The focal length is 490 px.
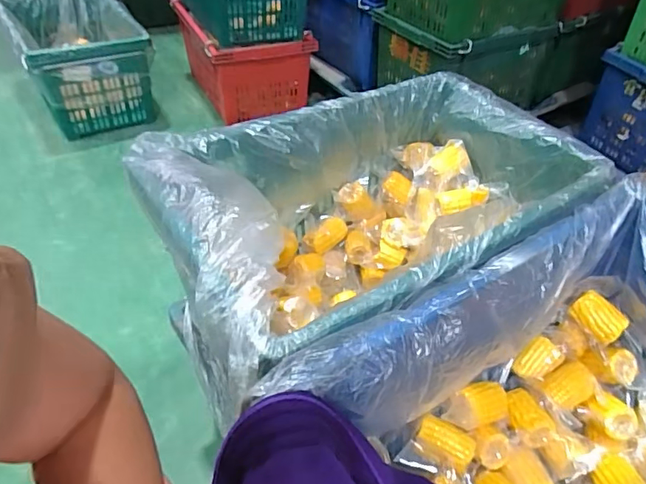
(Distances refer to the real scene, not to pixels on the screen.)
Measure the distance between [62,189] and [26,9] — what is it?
600 millimetres

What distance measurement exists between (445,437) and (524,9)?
48.59 inches

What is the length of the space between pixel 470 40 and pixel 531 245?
0.911 meters

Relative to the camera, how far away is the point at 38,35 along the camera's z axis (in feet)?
5.014

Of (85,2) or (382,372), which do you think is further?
(85,2)

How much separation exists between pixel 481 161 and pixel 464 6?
659 millimetres

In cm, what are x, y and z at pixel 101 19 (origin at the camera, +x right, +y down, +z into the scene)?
(-67.7, -68.5, 156.3)

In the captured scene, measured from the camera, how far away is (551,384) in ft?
2.098

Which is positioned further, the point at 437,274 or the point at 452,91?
the point at 452,91

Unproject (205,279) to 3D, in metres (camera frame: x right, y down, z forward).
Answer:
(-0.104, 0.033, 0.445)

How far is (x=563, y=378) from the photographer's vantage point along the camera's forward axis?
25.12 inches

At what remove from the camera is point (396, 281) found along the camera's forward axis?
1.571 ft

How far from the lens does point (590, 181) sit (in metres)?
0.612

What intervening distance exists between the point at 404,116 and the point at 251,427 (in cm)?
58.3

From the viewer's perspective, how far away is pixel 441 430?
0.599 meters

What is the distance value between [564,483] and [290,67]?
129.4cm

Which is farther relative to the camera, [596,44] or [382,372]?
[596,44]

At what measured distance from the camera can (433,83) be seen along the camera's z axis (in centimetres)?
80.5

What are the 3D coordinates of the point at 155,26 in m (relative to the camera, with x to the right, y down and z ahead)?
(-0.656, -0.849, 1.987)

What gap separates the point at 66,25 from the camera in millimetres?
1577

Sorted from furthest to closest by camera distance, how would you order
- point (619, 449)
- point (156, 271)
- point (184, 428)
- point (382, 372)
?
point (156, 271), point (184, 428), point (619, 449), point (382, 372)

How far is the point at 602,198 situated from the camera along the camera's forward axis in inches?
23.19

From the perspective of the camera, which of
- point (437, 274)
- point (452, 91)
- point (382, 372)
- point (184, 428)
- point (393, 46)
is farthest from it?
point (393, 46)
